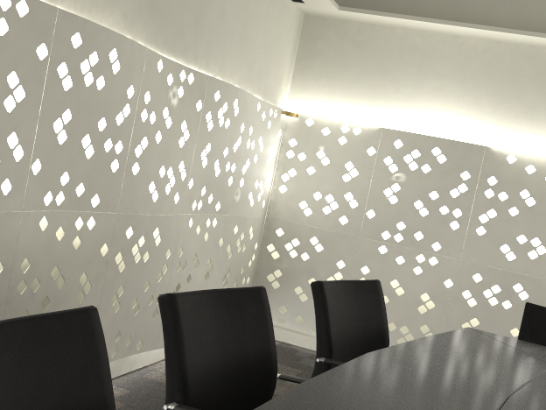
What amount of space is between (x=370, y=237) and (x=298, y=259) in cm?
46

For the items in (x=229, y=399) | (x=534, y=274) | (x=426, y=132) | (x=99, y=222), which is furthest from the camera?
(x=426, y=132)

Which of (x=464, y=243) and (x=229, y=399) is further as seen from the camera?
(x=464, y=243)

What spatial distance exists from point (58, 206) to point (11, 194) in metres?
0.30

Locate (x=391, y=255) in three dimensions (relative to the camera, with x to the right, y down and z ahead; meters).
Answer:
(0.69, 0.29, 4.51)

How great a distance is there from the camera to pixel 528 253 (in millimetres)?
4240

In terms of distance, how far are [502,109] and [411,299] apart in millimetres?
1206

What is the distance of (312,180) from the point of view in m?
4.65

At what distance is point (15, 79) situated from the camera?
2424 millimetres

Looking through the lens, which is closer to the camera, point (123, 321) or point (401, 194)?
point (123, 321)

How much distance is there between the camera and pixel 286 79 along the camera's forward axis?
4770mm

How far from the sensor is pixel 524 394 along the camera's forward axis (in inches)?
70.2

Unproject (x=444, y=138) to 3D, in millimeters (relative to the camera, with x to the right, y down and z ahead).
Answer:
(967, -373, 4391)

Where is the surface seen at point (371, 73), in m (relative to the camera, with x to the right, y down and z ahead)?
(0.59, -0.79, 4.70)

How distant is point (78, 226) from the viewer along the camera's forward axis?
9.59 feet

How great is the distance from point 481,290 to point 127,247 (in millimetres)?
2126

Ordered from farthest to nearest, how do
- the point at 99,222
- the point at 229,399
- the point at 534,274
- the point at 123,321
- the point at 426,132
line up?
the point at 426,132
the point at 534,274
the point at 123,321
the point at 99,222
the point at 229,399

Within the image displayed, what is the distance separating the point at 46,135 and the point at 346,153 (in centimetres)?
238

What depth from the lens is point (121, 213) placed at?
3.07 meters

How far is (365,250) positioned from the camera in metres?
4.55

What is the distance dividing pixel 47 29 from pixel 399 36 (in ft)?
8.82

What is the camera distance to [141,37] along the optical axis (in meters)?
3.08

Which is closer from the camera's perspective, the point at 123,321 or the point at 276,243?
the point at 123,321
